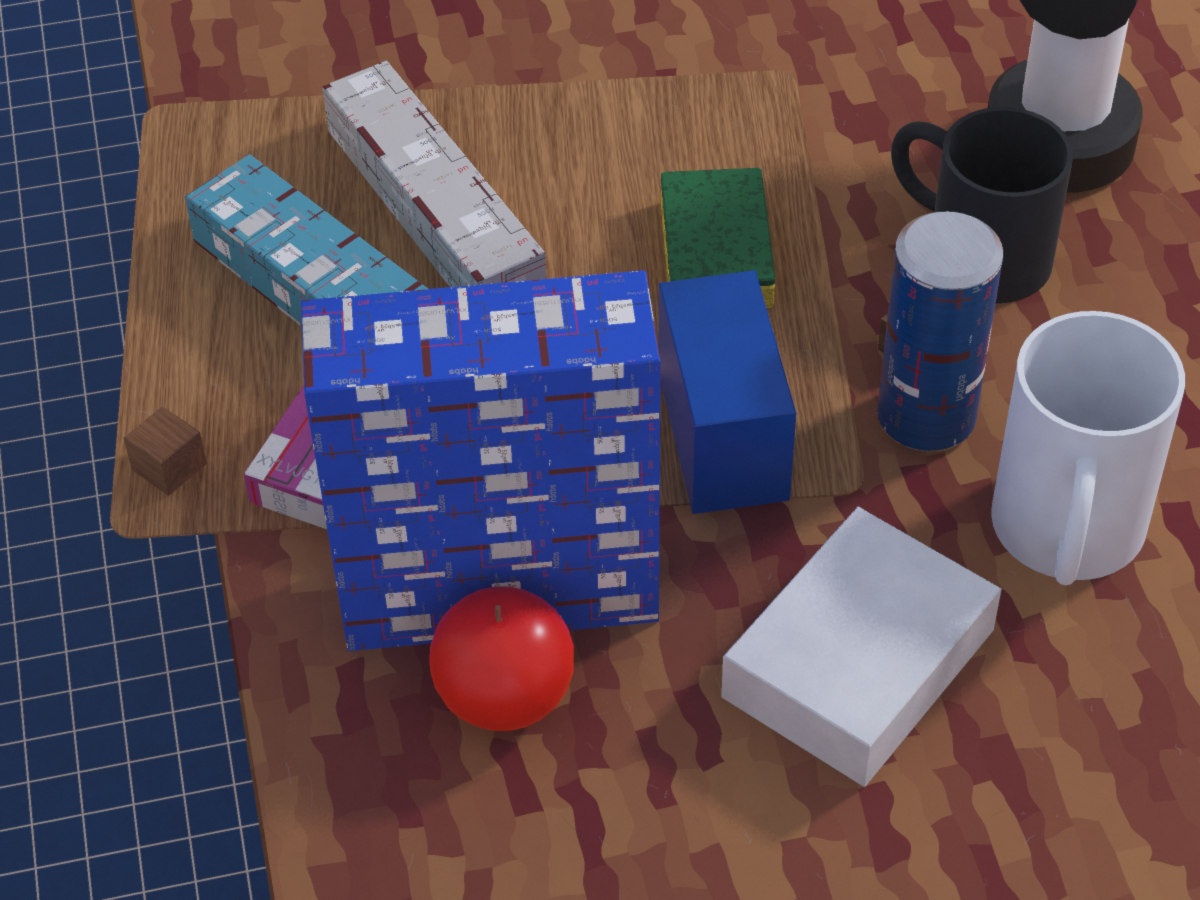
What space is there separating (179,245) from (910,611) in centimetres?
48.8

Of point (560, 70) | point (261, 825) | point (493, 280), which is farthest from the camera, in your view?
point (560, 70)

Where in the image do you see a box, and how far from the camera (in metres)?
(860, 645), 1.162 metres

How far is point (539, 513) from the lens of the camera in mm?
1139

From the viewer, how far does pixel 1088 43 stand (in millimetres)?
1339

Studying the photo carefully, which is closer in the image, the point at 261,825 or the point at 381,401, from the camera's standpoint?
the point at 381,401

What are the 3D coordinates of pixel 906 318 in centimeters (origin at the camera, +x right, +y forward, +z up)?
(15.4, 121.3, 6.6)

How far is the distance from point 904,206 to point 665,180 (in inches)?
5.57

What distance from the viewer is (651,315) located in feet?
3.547

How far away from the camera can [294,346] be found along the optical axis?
133.8 cm

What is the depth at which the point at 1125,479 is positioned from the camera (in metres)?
1.170

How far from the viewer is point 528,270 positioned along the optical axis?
1.333m

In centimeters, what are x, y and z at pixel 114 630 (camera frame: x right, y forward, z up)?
(-44.0, 218.9, -16.3)

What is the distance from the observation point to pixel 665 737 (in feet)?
3.852

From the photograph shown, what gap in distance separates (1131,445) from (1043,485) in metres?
0.054

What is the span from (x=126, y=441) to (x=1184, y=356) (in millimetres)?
573

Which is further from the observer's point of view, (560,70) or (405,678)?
(560,70)

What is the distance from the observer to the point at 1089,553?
1.213 m
